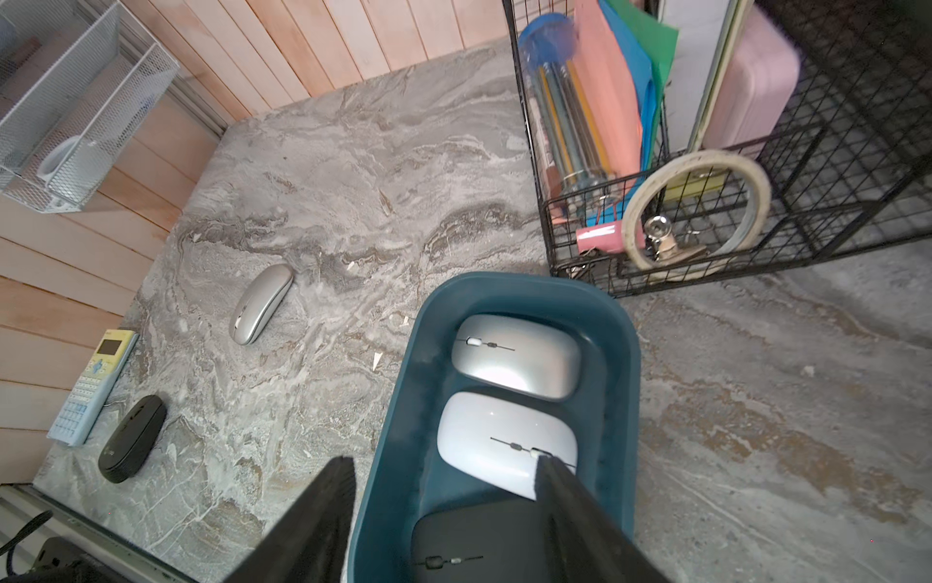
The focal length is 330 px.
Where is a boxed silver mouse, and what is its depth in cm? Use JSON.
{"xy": [517, 356], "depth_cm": 26.9}
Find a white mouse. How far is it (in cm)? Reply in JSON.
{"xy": [504, 444], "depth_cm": 24.5}
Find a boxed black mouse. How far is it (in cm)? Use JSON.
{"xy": [474, 550], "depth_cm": 22.8}
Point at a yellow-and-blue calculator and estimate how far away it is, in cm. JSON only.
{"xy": [94, 385], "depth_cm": 49.9}
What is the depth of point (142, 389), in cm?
47.7
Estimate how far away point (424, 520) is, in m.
0.251
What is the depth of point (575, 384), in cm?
25.9
